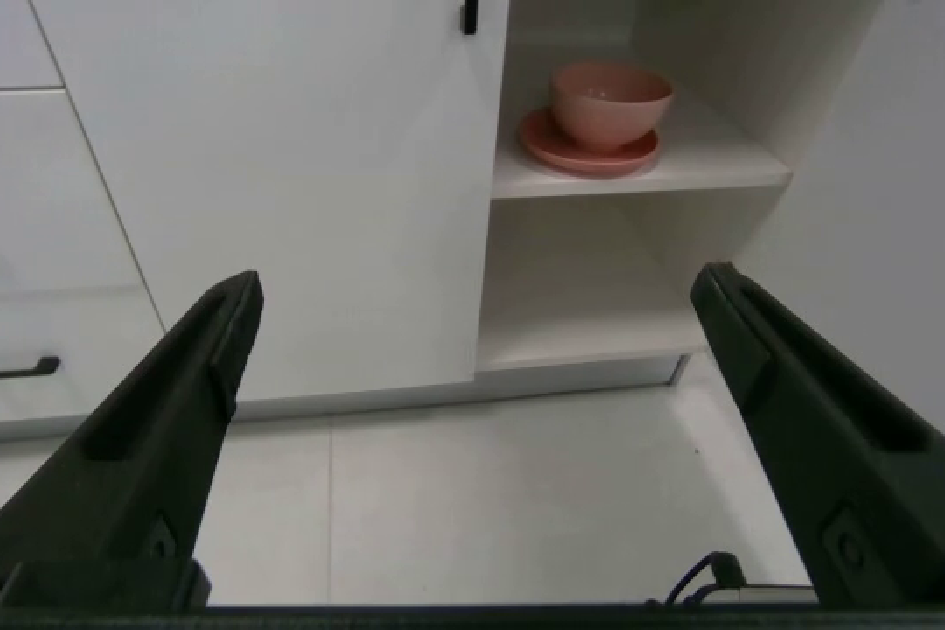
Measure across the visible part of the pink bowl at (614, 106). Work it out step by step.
Real size ≈ 13.1 cm
Edge pixels: (552, 106), (667, 106)
Apparent size = 667 - 552 = 115 px
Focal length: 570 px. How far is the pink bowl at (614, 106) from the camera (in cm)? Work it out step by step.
Depth = focal length × real size / apparent size = 570 × 13.1 / 115 = 64.9 cm
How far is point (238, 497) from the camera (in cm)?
79.0
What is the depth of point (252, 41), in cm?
49.4
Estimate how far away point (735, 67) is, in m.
0.764
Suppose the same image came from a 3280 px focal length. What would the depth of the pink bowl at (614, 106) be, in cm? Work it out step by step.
Depth = focal length × real size / apparent size = 3280 × 13.1 / 115 = 373.6 cm
